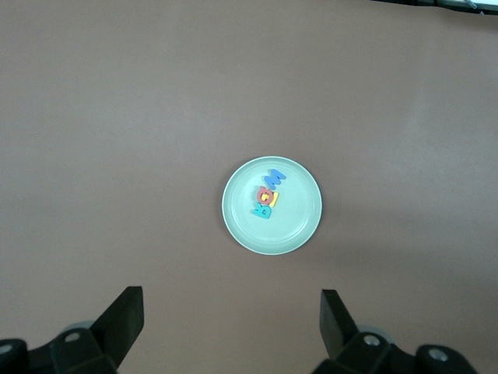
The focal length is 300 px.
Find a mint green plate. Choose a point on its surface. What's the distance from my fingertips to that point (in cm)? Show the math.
Where the fingertips would meet: pixel (232, 304), depth ≈ 16.4 cm
Mint green plate: pixel (278, 234), depth ≈ 62.6 cm
Ahead = object depth − fingertip depth = 62.6 − 16.4 = 46.2 cm
Right of the fingertips ≈ 6.7 cm
Down from the fingertips ≈ 2.9 cm
Straight-line distance = √(ahead² + right² + down²) = √(46.2² + 6.7² + 2.9²) = 46.8 cm
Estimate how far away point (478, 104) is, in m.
0.597
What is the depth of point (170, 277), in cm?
65.2
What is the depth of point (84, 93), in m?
0.625
